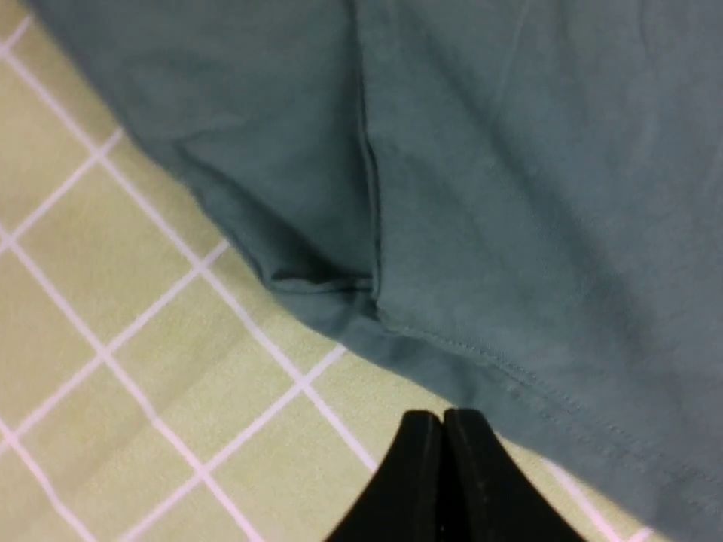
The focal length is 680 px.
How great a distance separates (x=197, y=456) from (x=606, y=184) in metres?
0.14

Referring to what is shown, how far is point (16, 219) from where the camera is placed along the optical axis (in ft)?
0.74

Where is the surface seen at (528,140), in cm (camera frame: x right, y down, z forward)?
(4.8, -3.8, 19.5)

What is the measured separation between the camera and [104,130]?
224 mm

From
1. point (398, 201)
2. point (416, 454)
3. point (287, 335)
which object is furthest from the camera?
point (287, 335)

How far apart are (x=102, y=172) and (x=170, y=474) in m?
0.10

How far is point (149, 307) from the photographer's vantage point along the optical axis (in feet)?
0.71

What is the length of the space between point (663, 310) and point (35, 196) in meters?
0.19

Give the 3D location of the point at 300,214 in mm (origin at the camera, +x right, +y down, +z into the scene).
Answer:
(-18, -17, 208)

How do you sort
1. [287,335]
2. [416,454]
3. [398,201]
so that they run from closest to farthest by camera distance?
[416,454]
[398,201]
[287,335]

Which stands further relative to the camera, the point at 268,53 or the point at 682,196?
the point at 268,53

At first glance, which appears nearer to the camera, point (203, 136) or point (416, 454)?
point (416, 454)

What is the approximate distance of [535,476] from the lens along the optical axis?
19.2 cm

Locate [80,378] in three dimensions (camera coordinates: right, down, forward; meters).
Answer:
(-0.086, 0.033, 0.218)

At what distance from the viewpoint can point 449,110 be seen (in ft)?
0.65

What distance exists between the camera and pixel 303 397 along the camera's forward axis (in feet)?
0.68

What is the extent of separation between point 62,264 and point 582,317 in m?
0.16

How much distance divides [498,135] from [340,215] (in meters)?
0.05

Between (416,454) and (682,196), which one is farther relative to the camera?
(682,196)

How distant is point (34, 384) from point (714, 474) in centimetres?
20.3

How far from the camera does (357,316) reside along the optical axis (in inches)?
7.78

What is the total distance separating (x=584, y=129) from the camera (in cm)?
19.3

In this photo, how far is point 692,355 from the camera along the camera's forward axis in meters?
0.18
